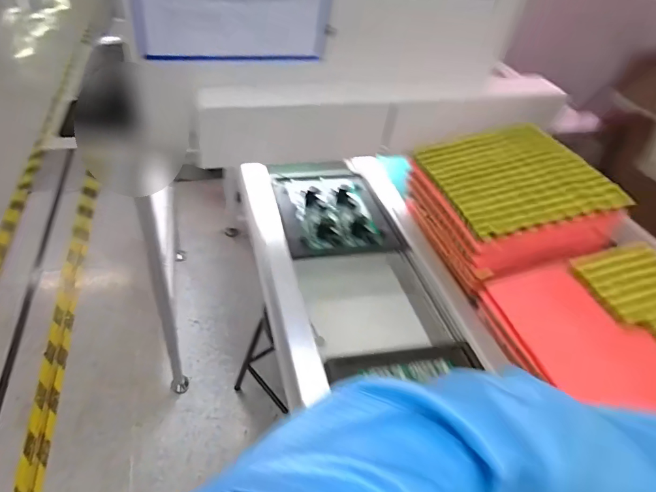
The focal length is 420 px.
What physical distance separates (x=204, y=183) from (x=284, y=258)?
3.745 feet

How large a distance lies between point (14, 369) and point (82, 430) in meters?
0.354

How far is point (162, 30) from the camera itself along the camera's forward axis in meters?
0.708

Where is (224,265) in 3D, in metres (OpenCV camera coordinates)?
(-0.448, 0.083, 1.731)

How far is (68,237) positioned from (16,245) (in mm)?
231

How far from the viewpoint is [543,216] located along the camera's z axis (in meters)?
0.681

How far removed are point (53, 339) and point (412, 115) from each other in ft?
4.609

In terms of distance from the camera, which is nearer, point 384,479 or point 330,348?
point 384,479

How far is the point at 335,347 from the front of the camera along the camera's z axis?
78.0 centimetres

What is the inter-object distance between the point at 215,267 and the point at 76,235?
71.6cm

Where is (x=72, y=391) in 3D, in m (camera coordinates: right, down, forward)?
(-0.855, 0.486, 1.277)

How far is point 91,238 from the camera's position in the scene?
5.534ft

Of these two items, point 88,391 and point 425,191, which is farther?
point 88,391

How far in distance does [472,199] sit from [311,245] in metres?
0.292

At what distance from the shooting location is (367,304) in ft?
2.915

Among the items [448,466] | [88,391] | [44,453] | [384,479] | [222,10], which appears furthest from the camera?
[88,391]

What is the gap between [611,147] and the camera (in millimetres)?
980

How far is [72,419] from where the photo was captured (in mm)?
1203

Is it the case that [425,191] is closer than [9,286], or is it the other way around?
[425,191]

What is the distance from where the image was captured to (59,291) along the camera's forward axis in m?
1.511

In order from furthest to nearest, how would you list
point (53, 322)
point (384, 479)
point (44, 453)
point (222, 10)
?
1. point (53, 322)
2. point (44, 453)
3. point (222, 10)
4. point (384, 479)

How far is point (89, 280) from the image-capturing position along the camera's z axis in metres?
1.583

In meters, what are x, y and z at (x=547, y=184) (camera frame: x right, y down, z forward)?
(0.345, -0.098, 0.733)
